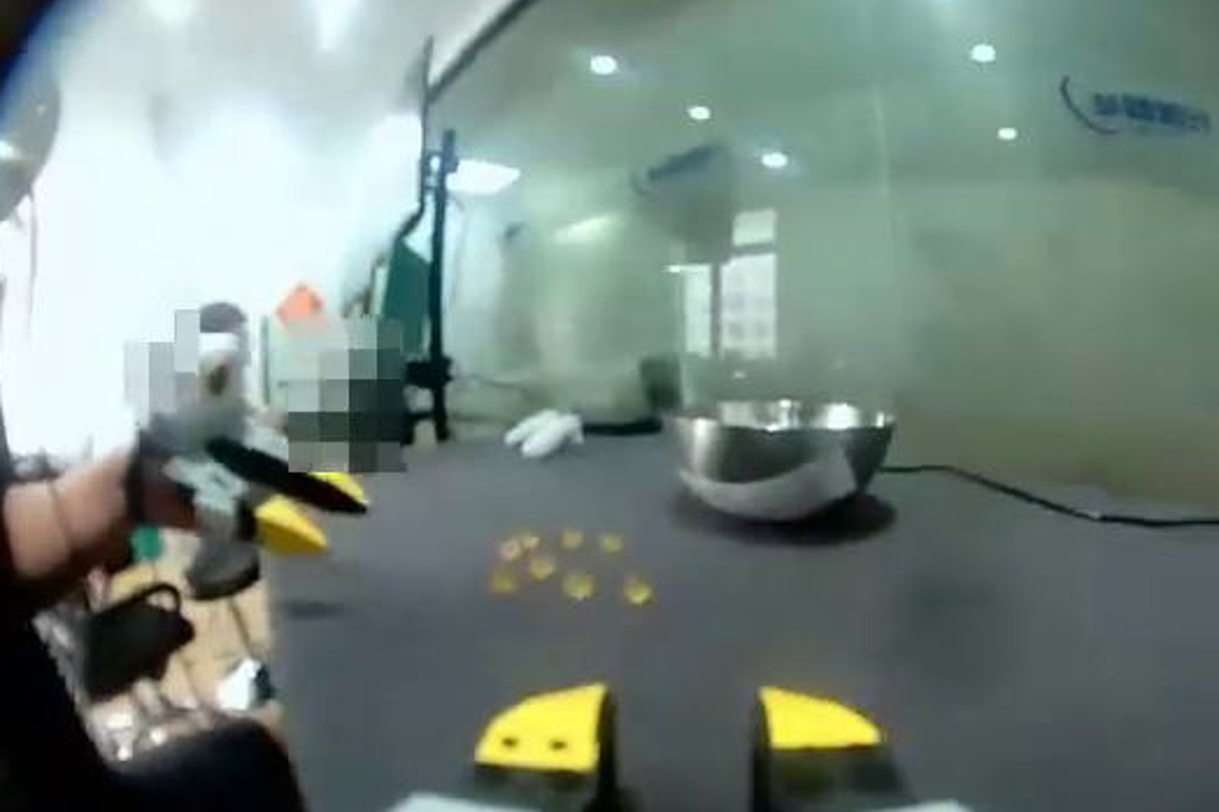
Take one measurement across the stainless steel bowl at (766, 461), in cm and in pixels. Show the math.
Physical size ≈ 15.3 cm
Opposite edges: (682, 460), (882, 460)
Apparent size = 882 - 682 = 200 px
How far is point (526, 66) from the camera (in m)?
1.10
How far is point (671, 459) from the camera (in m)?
0.69
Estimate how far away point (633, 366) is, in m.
1.01
